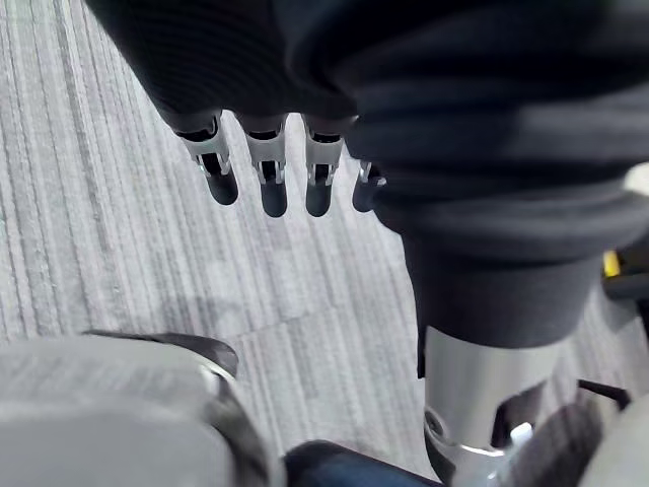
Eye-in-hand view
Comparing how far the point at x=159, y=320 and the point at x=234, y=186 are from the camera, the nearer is the point at x=234, y=186.
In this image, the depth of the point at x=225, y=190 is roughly 16.3 cm.
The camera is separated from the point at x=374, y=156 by 6.0 cm.
